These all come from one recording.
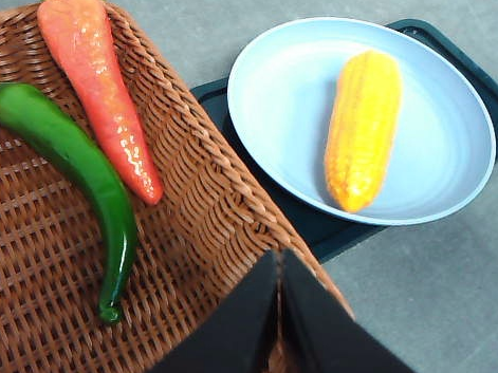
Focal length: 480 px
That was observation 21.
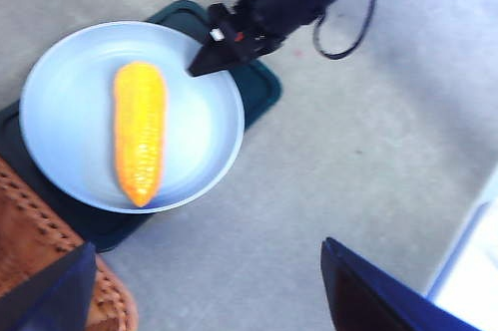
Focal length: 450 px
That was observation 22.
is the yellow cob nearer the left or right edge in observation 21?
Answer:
right
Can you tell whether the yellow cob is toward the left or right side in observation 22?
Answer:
left
